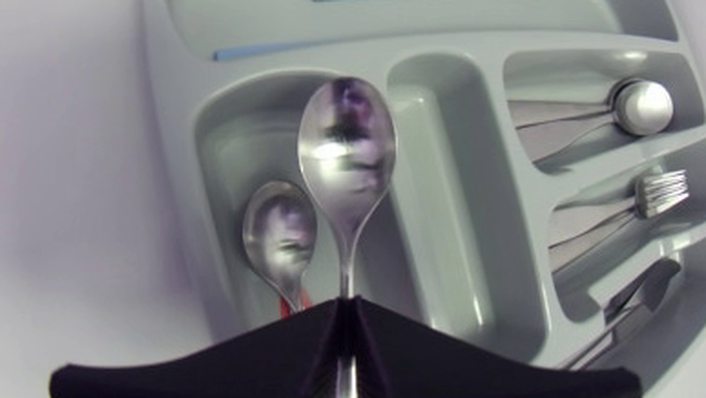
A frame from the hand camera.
What depth does the camera see point [318, 68] at (centimeters)? No need to be exact. approx. 13 centimeters
how far away is point [347, 108] from the camera in this shot
Report lengths in centimeters. No need to be exact. approx. 11 centimeters
the depth at the spoon @ [345, 148] (centimeters)? No need to be exact. approx. 11 centimeters
Work out whether point [462, 293] or point [79, 247] is the more distant one. point [462, 293]
Where along the depth axis is point [258, 263], counting from the camera (centimeters)? No need to be exact. approx. 14 centimeters
Point [447, 243] — depth (centimeters)? No need to be exact. approx. 17 centimeters
Length of the straight line joining point [318, 68] and the spoon @ [345, 148] (centimeters)? No need to be exact. approx. 4 centimeters
how far away is point [446, 128] from the camera in this shot
Report lengths in centimeters. No need to be exact. approx. 17 centimeters
